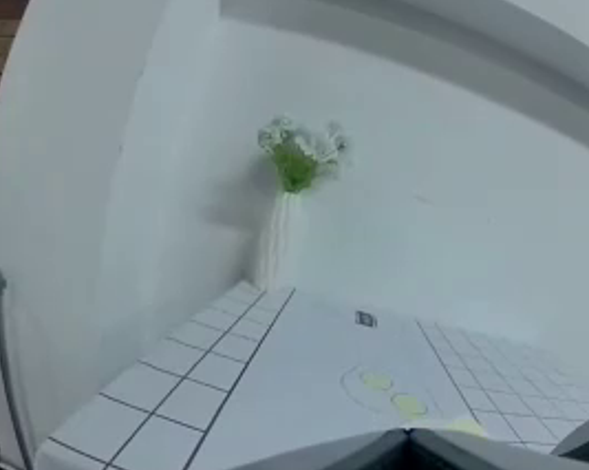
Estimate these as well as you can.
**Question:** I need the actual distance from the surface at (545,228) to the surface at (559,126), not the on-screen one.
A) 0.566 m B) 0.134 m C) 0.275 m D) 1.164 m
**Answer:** C) 0.275 m

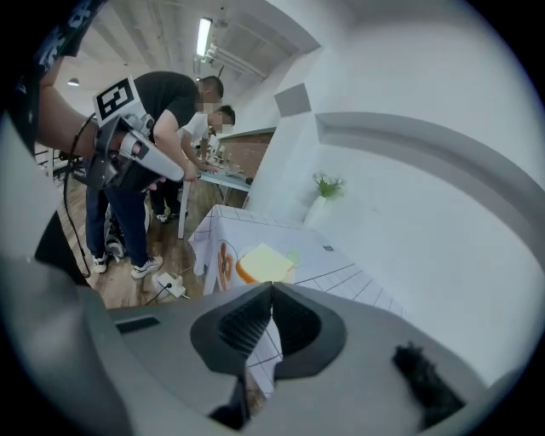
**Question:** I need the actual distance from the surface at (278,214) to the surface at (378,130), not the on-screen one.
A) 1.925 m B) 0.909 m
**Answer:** B) 0.909 m

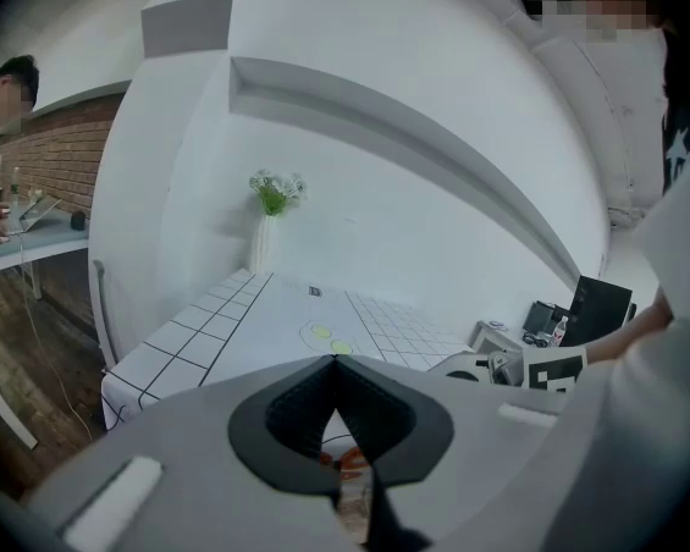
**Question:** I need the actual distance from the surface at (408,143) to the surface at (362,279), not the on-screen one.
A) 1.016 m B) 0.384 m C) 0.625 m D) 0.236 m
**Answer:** C) 0.625 m

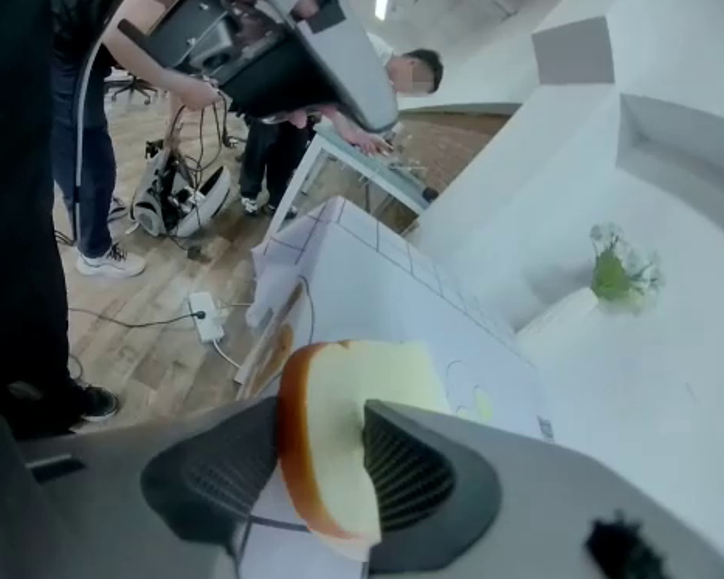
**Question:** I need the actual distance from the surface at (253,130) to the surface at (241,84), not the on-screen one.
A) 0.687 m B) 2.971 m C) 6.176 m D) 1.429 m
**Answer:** D) 1.429 m

